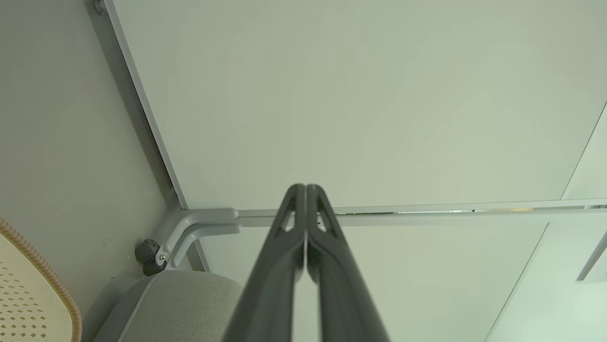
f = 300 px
which one is more distant the point at [335, 139] or the point at [185, 223]
The point at [185, 223]
camera to the point at [219, 310] distance pls
611 millimetres
Distance from the point at [219, 310] to the point at [250, 251]?
406 millimetres
what depth is the point at [168, 96] at
724 millimetres
With the point at [97, 144] as zero, what's the depth of the point at [250, 251]?
356 millimetres
Measure the straight-line distance from the point at [535, 304] to the point at [168, 96].
1499 millimetres
